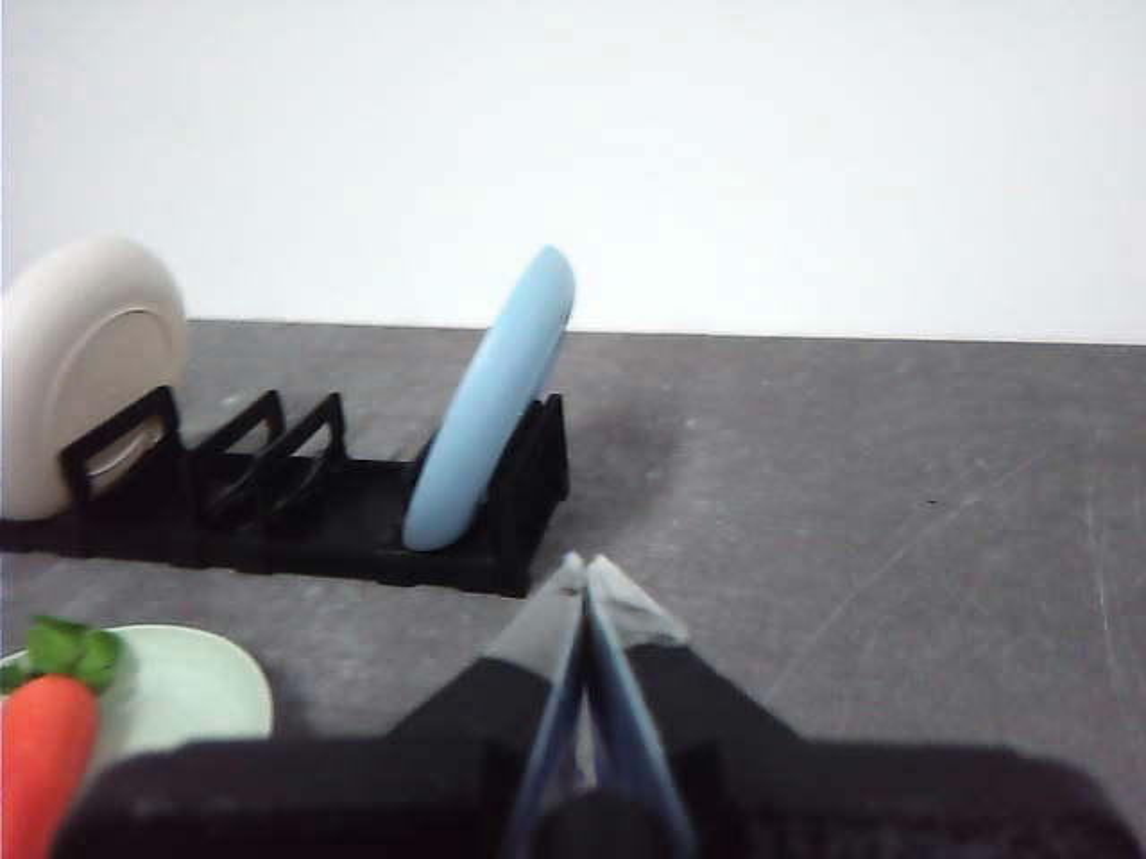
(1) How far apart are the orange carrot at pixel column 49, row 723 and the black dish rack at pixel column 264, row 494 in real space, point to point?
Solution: Roughly 6.3 in
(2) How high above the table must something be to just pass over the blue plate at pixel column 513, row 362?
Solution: Roughly 7.2 in
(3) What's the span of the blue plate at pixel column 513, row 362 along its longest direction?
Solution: Roughly 7.1 in
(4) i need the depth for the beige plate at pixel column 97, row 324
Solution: Roughly 19.1 in
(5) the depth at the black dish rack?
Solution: Roughly 19.2 in
